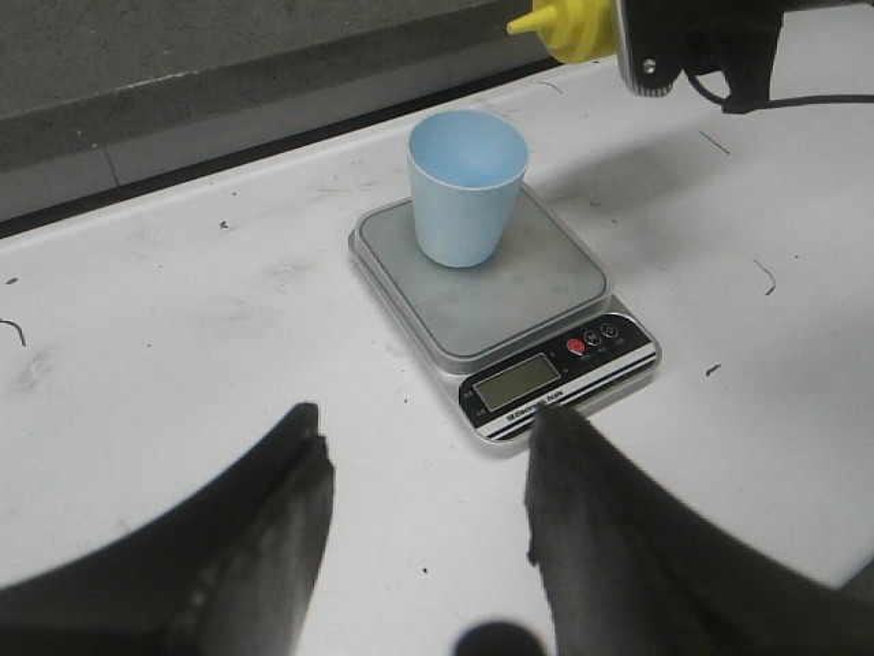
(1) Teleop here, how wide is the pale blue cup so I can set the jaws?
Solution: 6.4 centimeters
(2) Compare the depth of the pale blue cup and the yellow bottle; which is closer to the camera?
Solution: the yellow bottle
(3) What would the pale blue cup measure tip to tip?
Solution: 9.9 centimeters
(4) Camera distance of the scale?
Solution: 42.8 centimeters
